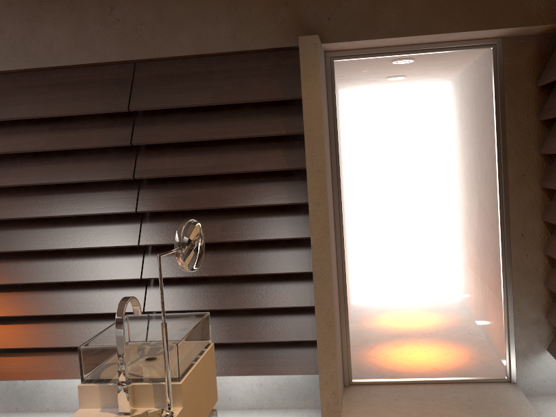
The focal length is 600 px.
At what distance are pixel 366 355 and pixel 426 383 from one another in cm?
39

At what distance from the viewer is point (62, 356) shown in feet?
11.9

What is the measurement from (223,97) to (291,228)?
31.8 inches

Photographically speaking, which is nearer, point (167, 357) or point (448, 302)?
point (167, 357)

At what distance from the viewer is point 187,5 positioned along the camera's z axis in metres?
3.35

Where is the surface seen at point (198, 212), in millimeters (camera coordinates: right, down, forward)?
(-450, 25, 3450)

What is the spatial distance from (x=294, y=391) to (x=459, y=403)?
929 millimetres

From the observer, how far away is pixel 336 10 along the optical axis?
323cm

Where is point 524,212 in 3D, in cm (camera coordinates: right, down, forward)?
(141, 3, 343)

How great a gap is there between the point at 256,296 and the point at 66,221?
3.95 feet

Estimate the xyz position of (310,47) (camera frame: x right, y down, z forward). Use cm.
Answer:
(16, -81, 303)

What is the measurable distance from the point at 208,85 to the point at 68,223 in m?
1.15

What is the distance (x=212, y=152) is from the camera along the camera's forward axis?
338cm

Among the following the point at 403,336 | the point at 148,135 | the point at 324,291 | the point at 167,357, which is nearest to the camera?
the point at 167,357

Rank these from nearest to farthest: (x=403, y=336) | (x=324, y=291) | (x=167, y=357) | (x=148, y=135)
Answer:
(x=167, y=357)
(x=324, y=291)
(x=148, y=135)
(x=403, y=336)

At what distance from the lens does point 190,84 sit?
337cm

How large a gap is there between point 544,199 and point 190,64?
7.07 feet

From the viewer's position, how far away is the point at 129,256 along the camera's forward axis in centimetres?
351

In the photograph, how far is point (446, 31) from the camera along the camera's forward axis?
3.16 m

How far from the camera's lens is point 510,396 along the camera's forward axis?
3337mm

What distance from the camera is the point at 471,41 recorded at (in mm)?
3385

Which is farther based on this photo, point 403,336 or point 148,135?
point 403,336
